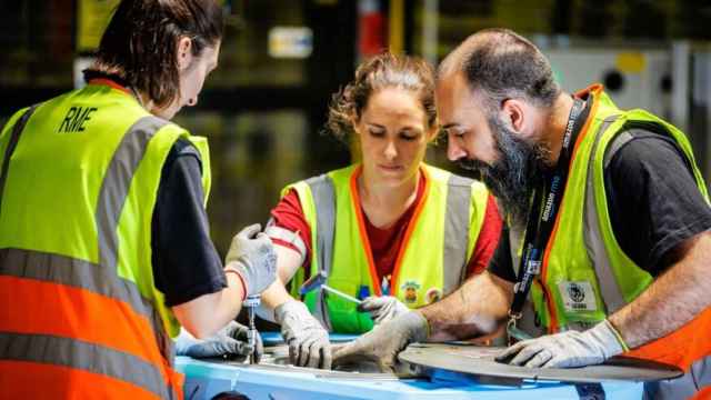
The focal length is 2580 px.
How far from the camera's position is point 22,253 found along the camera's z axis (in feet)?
15.2

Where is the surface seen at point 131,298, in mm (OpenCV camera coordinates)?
(-396, 174, 4556)

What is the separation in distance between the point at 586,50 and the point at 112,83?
6.34 m

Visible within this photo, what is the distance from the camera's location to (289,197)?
6532 millimetres

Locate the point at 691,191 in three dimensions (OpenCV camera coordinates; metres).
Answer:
(0.65, -0.02, 4.99)

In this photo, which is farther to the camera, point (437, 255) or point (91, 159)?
point (437, 255)

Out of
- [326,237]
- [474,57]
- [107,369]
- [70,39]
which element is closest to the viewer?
[107,369]

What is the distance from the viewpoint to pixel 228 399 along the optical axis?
5.06 meters

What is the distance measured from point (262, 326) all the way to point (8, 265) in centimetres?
495

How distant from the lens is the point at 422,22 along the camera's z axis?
11349mm

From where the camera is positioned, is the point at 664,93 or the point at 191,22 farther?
the point at 664,93

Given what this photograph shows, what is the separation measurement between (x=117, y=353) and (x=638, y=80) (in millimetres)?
6606

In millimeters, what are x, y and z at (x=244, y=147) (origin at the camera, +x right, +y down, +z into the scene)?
(-504, -241, 11749)

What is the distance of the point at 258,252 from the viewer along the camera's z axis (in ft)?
16.5

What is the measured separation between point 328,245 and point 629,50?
191 inches

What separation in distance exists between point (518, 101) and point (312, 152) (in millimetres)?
6384

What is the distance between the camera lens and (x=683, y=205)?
4956 millimetres

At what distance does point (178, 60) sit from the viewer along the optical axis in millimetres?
4742

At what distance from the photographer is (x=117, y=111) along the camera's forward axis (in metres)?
4.64

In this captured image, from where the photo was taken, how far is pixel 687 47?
35.6 ft

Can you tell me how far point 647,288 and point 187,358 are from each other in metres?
1.02

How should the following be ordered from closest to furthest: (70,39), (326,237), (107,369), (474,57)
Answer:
(107,369) < (474,57) < (326,237) < (70,39)

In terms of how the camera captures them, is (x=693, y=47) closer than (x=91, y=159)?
No
